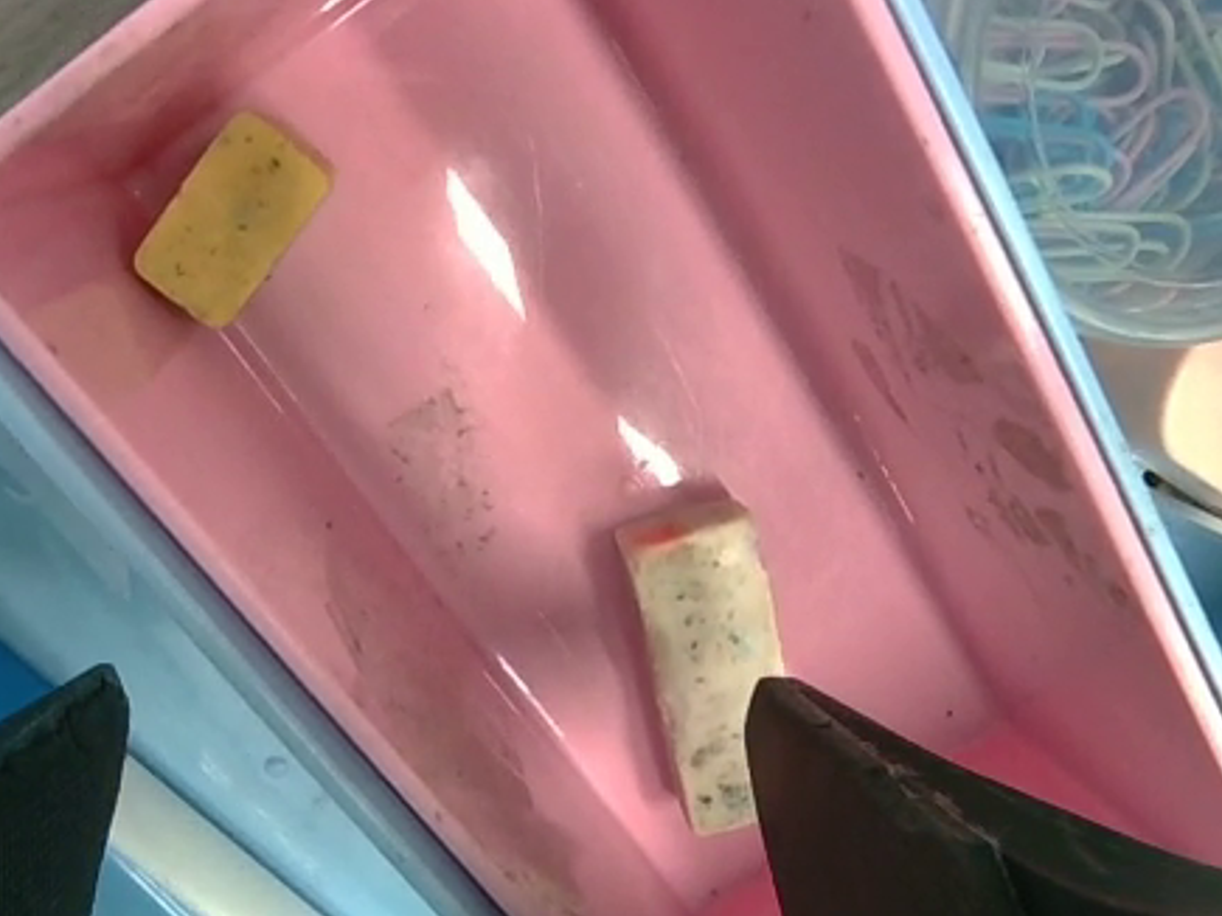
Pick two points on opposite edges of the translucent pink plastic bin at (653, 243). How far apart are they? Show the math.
True span ~ 7.6 cm
Opposite edges: (352, 735), (990, 227)
Span in pixels = sqrt((990 - 352)**2 + (735 - 227)**2) = 816 px
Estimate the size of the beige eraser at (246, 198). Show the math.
True span ~ 2.5 cm
Opposite edges: (172, 302), (291, 138)
Span in pixels = sqrt((291 - 172)**2 + (302 - 138)**2) = 203 px
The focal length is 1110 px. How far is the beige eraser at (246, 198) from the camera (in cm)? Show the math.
Distance from the camera = focal length * true span / span in pixels = 1110 * 2.5 / 203 = 13.7 cm
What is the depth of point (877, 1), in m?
0.092
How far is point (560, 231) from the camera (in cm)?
16.2
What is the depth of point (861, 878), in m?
0.109
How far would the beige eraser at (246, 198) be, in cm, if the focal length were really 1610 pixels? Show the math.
Distance from the camera = focal length * true span / span in pixels = 1610 * 2.5 / 203 = 19.8 cm
